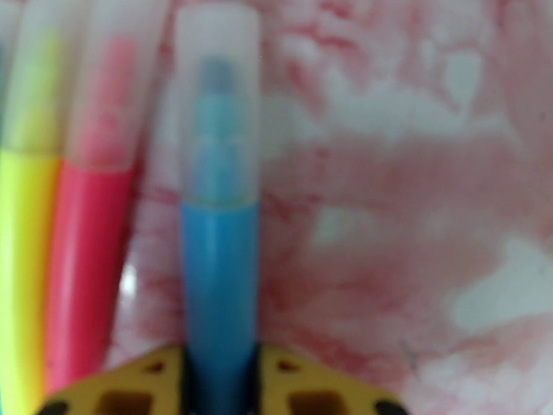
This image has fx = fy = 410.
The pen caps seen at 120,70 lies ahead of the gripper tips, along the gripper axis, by 2.1 centimeters.
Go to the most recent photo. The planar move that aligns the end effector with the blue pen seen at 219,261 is 0.3 centimeters to the left and 3.6 centimeters up.
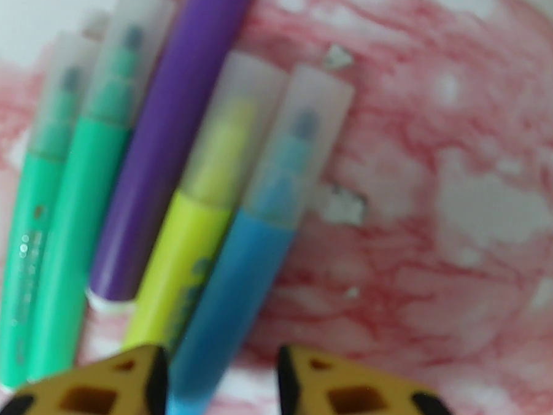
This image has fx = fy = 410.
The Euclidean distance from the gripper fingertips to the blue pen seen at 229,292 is 1.9 centimeters.
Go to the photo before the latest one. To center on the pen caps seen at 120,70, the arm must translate left.
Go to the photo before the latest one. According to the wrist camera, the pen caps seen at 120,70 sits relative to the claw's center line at 6.5 centimeters up.
